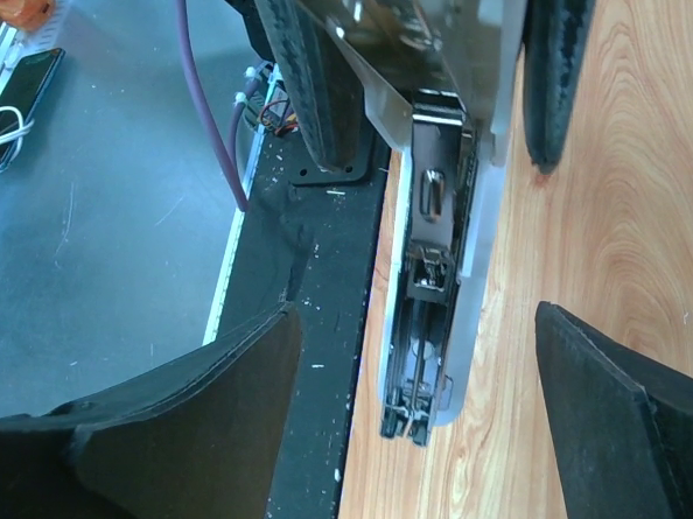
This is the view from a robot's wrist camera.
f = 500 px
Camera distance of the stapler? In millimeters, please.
81 millimeters
